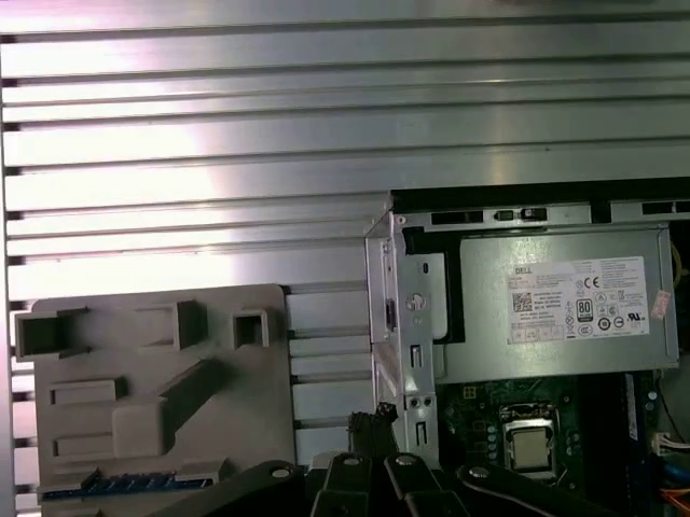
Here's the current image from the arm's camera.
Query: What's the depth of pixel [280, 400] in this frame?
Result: Its depth is about 0.370 m.
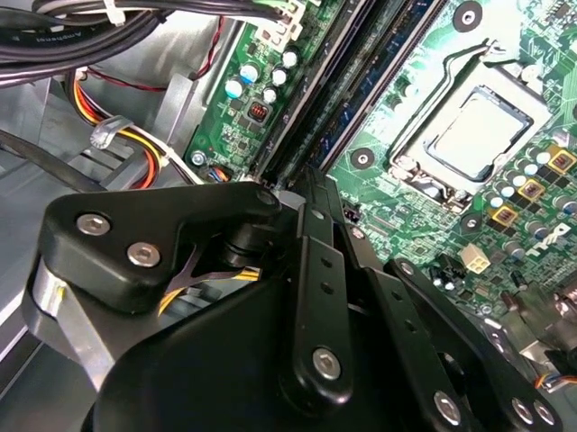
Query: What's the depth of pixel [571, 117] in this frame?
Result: Its depth is about 0.168 m.
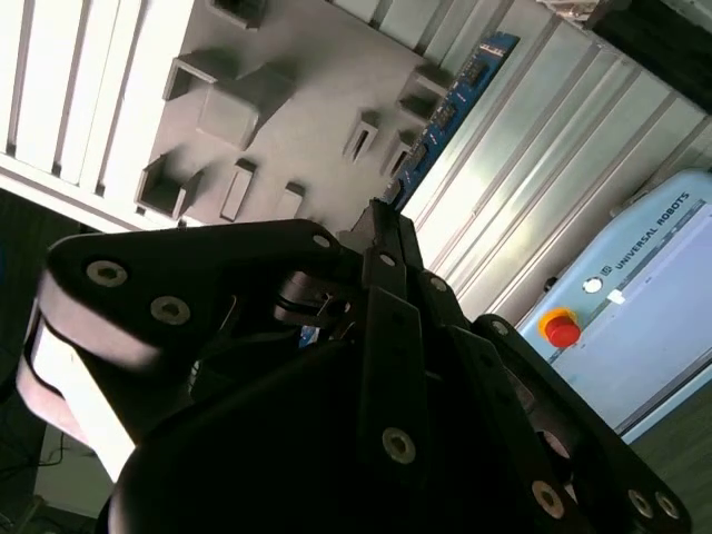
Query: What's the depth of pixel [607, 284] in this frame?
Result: Its depth is about 0.397 m.
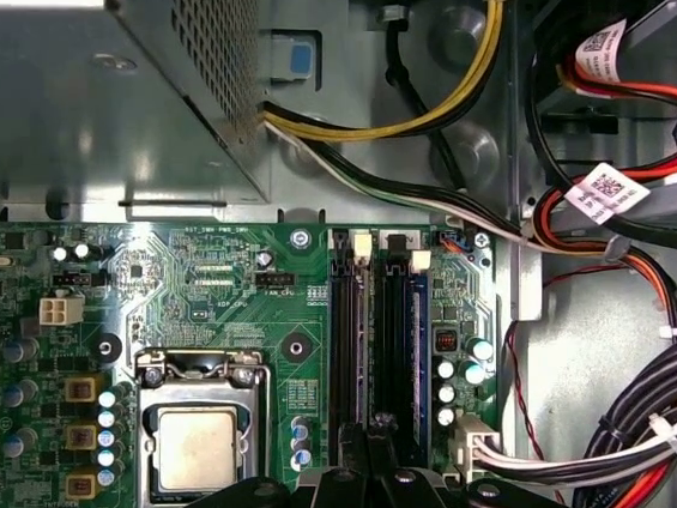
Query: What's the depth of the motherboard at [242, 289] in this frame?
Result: Its depth is about 0.189 m.
